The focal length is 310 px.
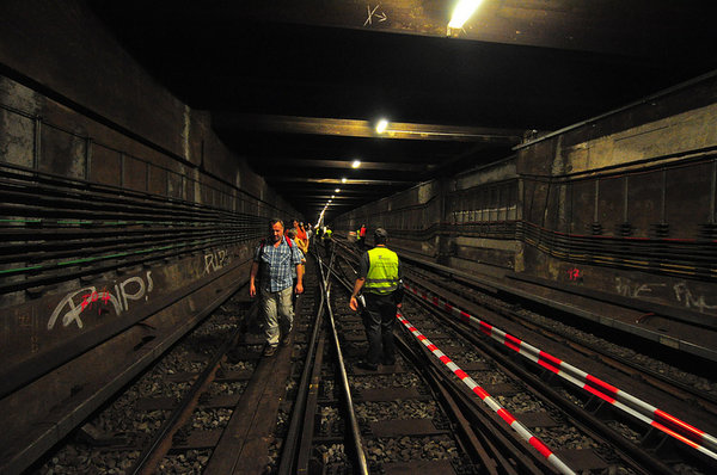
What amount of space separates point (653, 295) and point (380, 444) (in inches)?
282

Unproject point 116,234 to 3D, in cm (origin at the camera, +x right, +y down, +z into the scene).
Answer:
(-367, -5, 473)

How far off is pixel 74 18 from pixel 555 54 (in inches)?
285

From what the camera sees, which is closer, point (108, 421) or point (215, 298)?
point (108, 421)

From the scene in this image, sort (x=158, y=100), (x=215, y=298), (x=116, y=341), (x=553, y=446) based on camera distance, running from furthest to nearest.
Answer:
(x=215, y=298), (x=158, y=100), (x=116, y=341), (x=553, y=446)

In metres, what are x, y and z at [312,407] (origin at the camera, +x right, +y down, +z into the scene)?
(-0.51, 1.89, 3.47)

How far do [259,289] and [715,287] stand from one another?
8025mm

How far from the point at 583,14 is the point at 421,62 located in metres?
2.70

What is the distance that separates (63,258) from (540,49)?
25.4ft

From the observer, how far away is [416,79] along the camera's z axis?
6668 mm

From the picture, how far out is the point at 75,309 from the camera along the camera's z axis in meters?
3.95

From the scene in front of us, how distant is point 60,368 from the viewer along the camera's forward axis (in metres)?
3.43

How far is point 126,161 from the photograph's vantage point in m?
5.16

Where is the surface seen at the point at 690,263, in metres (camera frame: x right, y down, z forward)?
(6.38, 0.49, 6.00)

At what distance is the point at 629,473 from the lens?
276 cm

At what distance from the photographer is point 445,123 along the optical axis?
9898mm

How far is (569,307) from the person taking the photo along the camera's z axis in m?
7.16

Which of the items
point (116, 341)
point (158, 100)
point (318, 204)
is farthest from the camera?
point (318, 204)

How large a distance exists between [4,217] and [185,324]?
11.0ft

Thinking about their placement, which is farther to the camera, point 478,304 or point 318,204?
point 318,204

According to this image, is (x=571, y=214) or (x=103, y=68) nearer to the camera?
(x=103, y=68)

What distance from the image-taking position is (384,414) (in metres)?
3.56

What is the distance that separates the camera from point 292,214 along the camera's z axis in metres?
44.5
